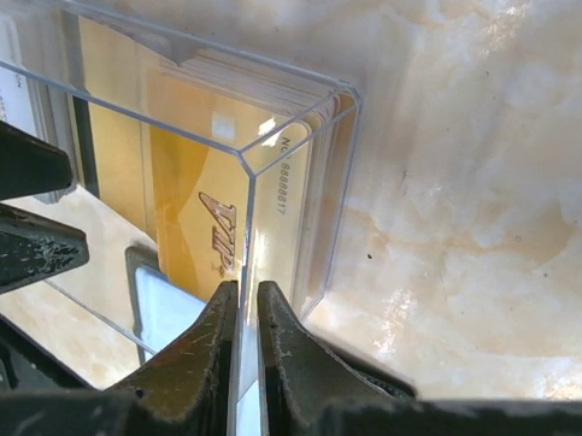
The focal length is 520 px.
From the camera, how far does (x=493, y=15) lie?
5.35 inches

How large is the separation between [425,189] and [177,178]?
0.268ft

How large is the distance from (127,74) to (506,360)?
168 millimetres

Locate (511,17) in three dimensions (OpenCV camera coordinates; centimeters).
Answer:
(5.6, -5.1, 13.4)

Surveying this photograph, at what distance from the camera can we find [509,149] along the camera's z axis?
14.9cm

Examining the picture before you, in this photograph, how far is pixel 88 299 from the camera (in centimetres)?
33.0

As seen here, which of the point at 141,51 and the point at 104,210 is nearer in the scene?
the point at 141,51

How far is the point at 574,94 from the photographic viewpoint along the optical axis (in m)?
0.134

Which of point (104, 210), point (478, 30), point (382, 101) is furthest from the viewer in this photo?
point (104, 210)

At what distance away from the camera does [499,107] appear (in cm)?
14.6

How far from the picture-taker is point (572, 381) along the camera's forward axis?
172 millimetres

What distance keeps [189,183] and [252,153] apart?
0.034 metres

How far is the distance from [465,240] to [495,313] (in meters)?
0.028

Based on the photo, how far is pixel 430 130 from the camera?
0.159 m

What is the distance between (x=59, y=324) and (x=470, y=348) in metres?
0.304

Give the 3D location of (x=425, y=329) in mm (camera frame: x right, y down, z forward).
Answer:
(50, 41, 195)

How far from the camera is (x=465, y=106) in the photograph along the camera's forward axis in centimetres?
15.0

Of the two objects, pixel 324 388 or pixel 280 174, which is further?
pixel 280 174

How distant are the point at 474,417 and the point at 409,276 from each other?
0.158 m

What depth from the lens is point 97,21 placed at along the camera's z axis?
0.196 metres

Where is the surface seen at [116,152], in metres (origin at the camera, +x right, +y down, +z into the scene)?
(-0.075, -0.028, 0.219)

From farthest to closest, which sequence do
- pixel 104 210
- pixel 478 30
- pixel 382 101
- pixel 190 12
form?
pixel 104 210 → pixel 190 12 → pixel 382 101 → pixel 478 30

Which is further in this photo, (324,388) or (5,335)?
(5,335)
